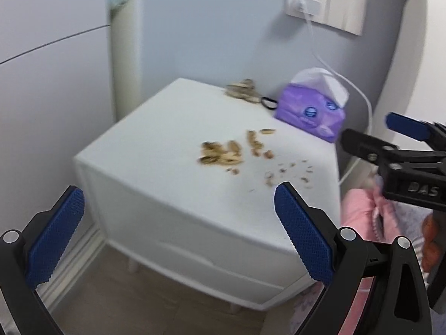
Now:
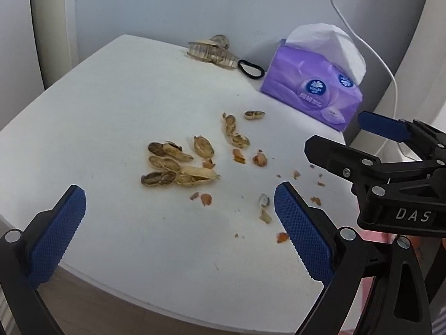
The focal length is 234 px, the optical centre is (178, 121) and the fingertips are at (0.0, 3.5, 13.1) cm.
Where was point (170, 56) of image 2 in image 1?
[213, 94]
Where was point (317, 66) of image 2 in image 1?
[311, 98]
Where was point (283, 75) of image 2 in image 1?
[288, 105]
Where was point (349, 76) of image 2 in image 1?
[334, 102]
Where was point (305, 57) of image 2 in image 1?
[303, 92]
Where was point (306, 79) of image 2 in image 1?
[304, 106]
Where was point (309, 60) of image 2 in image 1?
[306, 93]
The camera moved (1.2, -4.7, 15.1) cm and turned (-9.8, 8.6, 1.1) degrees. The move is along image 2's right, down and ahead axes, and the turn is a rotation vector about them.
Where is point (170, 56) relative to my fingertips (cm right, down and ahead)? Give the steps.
In image 1: (213, 94)
Lens distortion: small
Corrected for the turn = (213, 94) rotated by (9.8, -8.6, -1.1) degrees = (177, 52)
Parallax in x = 177 - 170 = 7 px, too small to triangulate
Estimated depth ≈ 34.0 cm
Right of the camera ≈ -1.2 cm
Down from the camera ≈ -9.6 cm
From the fingertips = (right, down, depth) - fingertips = (-1.2, -9.6, 34.0) - (0.0, 3.5, 13.1) = (-1.2, -13.1, 20.9) cm
Is that point where the fingertips would close? no
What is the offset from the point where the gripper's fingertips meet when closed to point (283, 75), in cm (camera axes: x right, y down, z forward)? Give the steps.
In image 1: (288, 105)
Lens distortion: too large to triangulate
Estimated depth ≈ 26.8 cm
Right of the camera ≈ 13.2 cm
Down from the camera ≈ -5.7 cm
From the fingertips = (right, down, depth) - fingertips = (13.2, -5.7, 26.8) - (0.0, 3.5, 13.1) = (13.2, -9.2, 13.7) cm
Is that point where the fingertips would close? no
